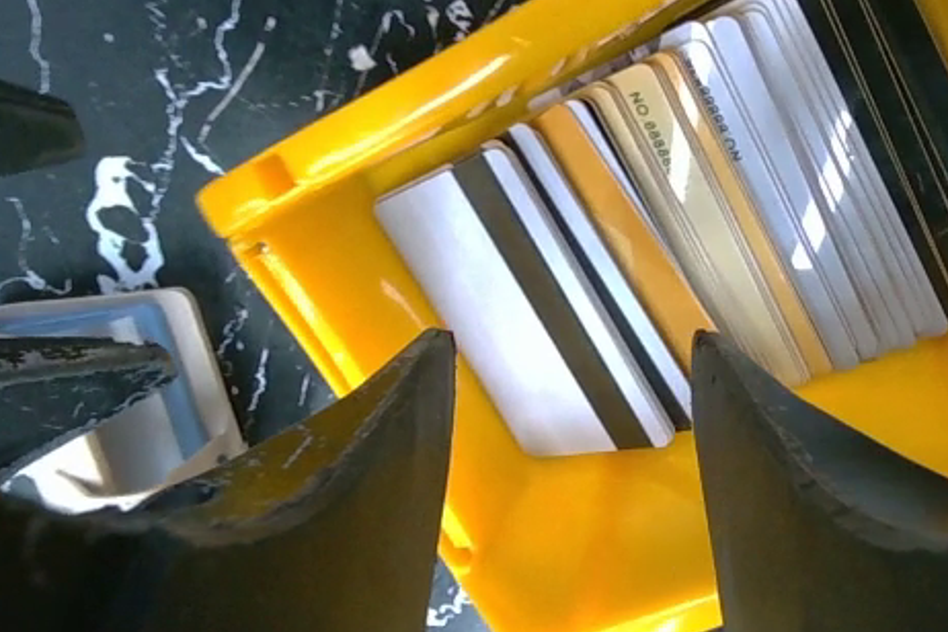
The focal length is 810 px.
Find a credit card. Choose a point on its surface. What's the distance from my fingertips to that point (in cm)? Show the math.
Where the fingertips would meet: pixel (575, 351), depth ≈ 14.9 cm
Credit card: pixel (491, 263), depth ≈ 20.0 cm
Ahead = object depth - fingertip depth = 20.0 - 14.9 = 5.1 cm
Right of the fingertips ≈ -2.1 cm
Down from the fingertips ≈ -1.5 cm
Distance = √(ahead² + right² + down²) = √(5.1² + (-2.1)² + (-1.5)²) = 5.7 cm
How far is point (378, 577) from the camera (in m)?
0.09
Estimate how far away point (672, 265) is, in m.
0.18
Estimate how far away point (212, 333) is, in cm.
25.1
